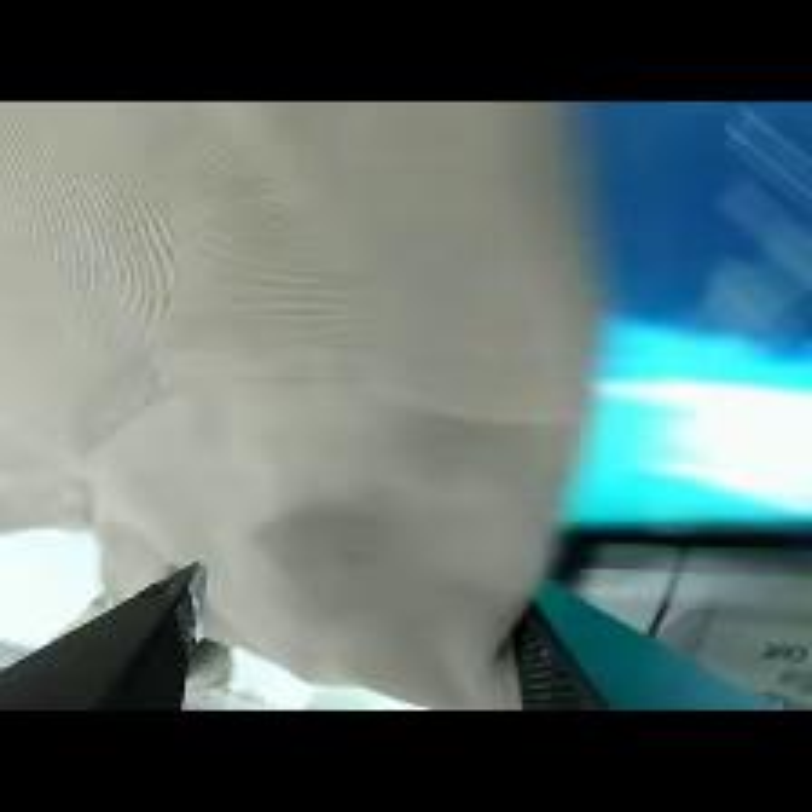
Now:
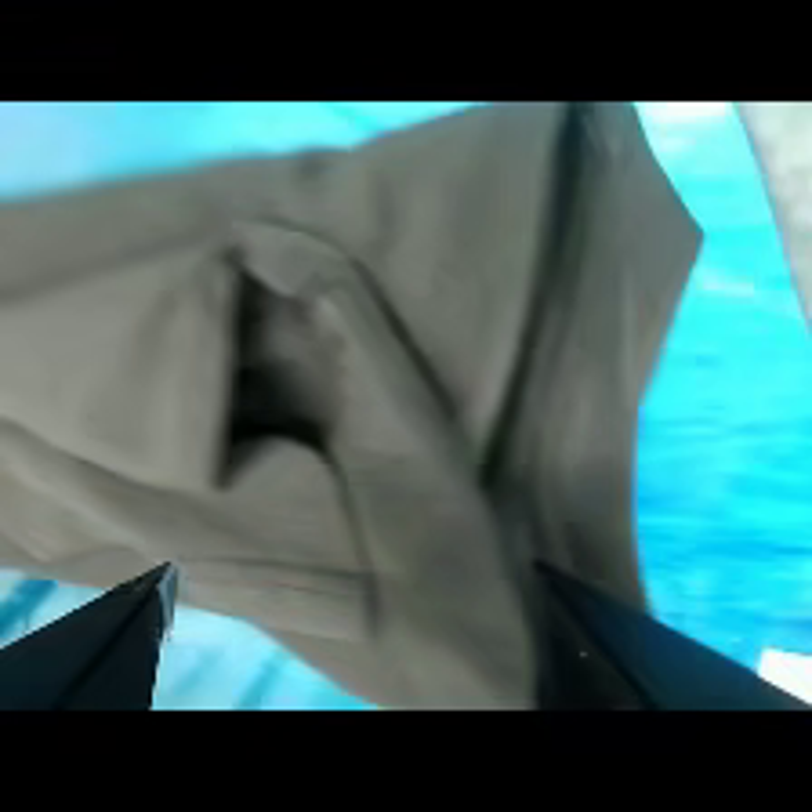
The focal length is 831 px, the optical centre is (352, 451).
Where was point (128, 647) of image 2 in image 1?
on the gripper
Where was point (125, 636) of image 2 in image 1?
on the gripper
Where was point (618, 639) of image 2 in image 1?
on the gripper
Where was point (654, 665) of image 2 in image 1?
on the gripper
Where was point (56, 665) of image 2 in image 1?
on the gripper
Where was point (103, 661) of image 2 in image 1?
on the gripper
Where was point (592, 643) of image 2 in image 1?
on the gripper
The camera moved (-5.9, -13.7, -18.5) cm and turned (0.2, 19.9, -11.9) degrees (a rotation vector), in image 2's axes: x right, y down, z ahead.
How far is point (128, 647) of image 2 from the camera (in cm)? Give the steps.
Match in image 1: it moves with the camera, so can't triangulate
Depth ≈ 16.4 cm
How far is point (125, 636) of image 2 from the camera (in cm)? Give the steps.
Match in image 1: it moves with the camera, so can't triangulate
Depth ≈ 16.2 cm
